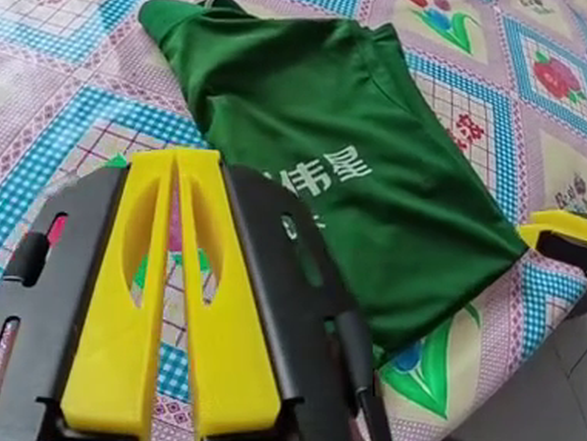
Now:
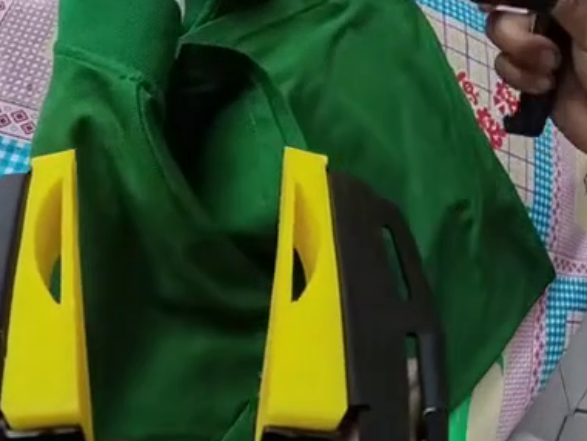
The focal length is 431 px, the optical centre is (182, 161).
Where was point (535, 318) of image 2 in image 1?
[510, 290]
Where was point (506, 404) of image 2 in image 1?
[487, 353]
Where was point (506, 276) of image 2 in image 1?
[469, 238]
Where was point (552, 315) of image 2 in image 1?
[529, 294]
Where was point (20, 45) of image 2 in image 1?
[131, 54]
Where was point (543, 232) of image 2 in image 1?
[510, 222]
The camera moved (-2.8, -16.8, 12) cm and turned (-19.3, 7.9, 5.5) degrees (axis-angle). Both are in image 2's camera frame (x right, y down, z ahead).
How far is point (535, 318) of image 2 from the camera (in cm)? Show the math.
In image 1: (510, 290)
Lens distortion: too large to triangulate
Depth by eye ≈ 28.8 cm
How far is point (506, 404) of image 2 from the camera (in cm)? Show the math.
In image 1: (487, 353)
Lens distortion: too large to triangulate
Depth by eye ≈ 25.9 cm
